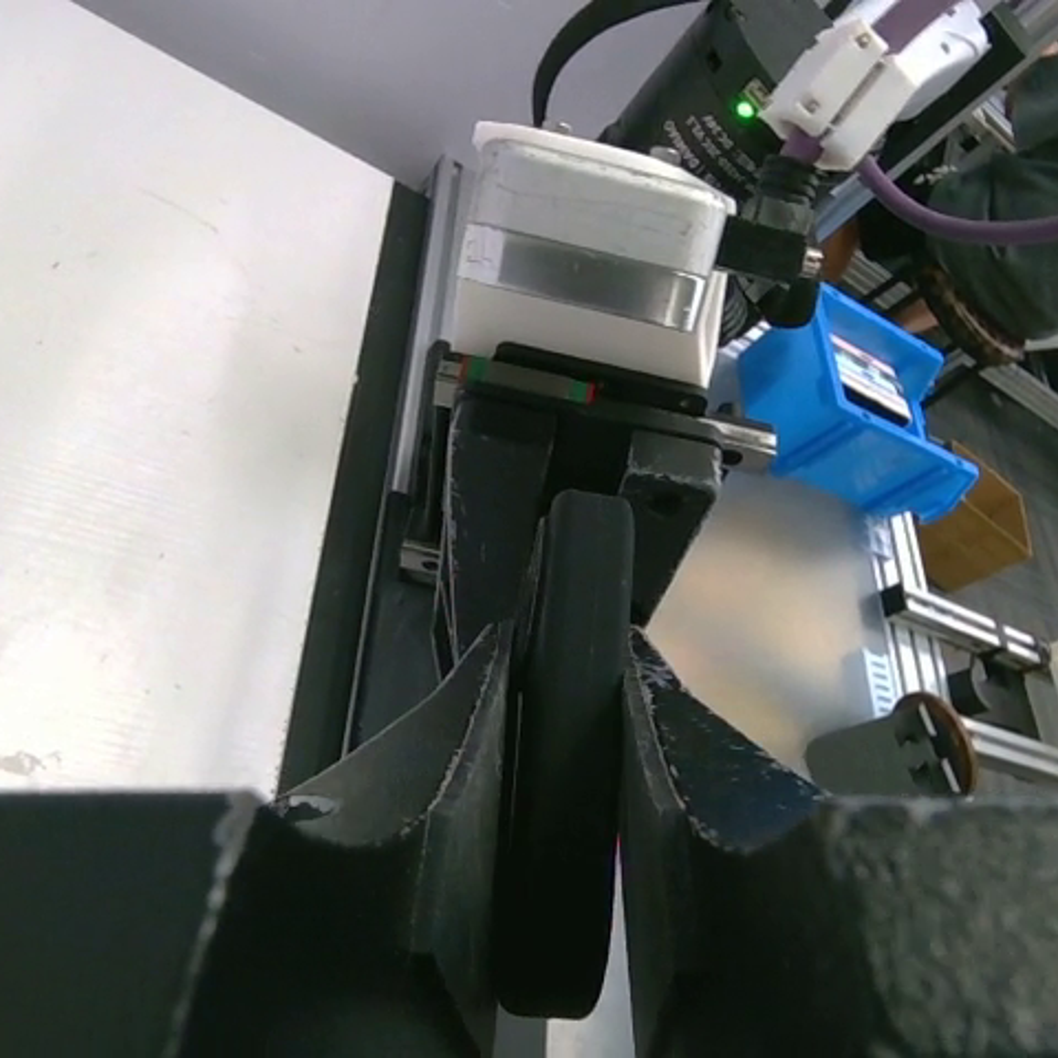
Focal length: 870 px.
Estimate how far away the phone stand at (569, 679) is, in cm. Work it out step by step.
Real size ~ 7.3 cm
Edge pixels: (545, 1017), (583, 491)
Size in pixels = sqrt((583 - 545)**2 + (1017 - 491)**2) = 527 px
Depth = focal length * real size / size in pixels = 870 * 7.3 / 527 = 12.1 cm
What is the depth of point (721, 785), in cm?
8.0
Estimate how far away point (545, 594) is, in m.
0.128
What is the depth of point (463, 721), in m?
0.099
